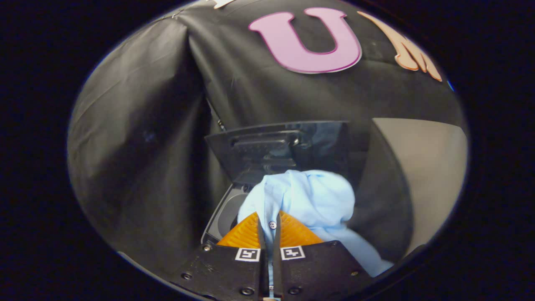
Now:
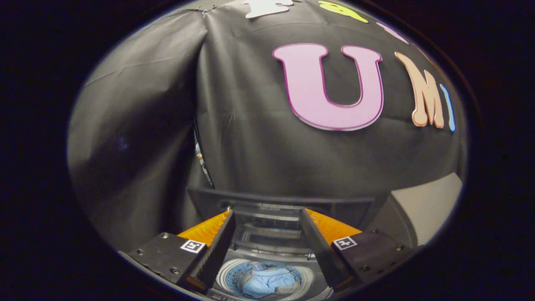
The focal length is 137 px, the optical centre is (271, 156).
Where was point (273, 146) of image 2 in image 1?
[272, 95]
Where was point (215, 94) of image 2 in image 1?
[214, 67]
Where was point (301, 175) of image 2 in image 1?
[302, 116]
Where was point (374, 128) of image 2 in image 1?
[361, 69]
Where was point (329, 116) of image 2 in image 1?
[313, 62]
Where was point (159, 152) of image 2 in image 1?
[181, 120]
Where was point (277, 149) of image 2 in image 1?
[277, 97]
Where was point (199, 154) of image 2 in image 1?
[215, 115]
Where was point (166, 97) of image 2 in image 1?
[175, 80]
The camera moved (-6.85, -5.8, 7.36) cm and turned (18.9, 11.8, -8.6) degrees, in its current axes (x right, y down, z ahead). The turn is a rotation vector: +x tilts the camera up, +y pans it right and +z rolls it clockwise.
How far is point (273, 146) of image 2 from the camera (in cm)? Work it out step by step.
In image 1: (272, 95)
Lens distortion: too large to triangulate
Depth ≈ 39.3 cm
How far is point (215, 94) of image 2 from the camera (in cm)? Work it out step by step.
In image 1: (214, 67)
Lens distortion: too large to triangulate
Depth ≈ 34.7 cm
